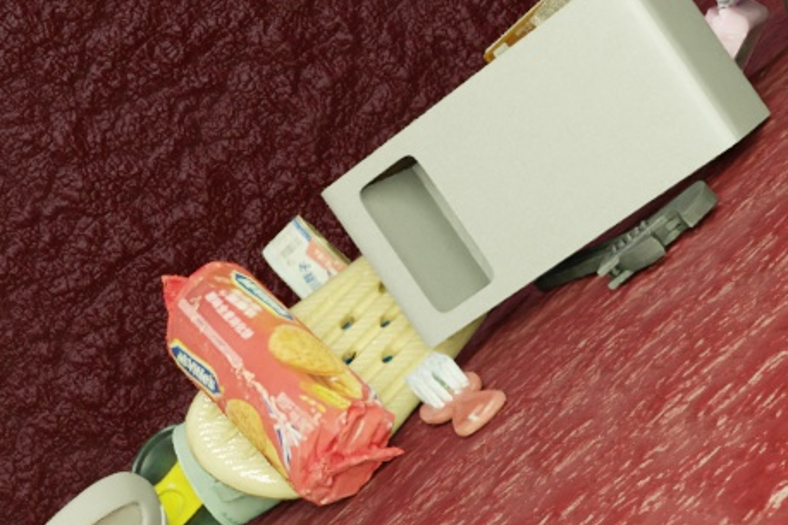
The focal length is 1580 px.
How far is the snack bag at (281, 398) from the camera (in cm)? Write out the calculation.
Endpoints: (163, 276), (370, 478)
True size ~ 17.2 cm
Apparent size = sqrt((370 - 163)**2 + (478 - 276)**2) = 289 px
Depth = focal length * true size / apparent size = 1580 * 17.2 / 289 = 94.0 cm
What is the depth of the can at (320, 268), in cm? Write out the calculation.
Endpoints: (266, 244), (363, 321)
True size ~ 9.3 cm
Apparent size = sqrt((363 - 266)**2 + (321 - 244)**2) = 124 px
Depth = focal length * true size / apparent size = 1580 * 9.3 / 124 = 118.5 cm
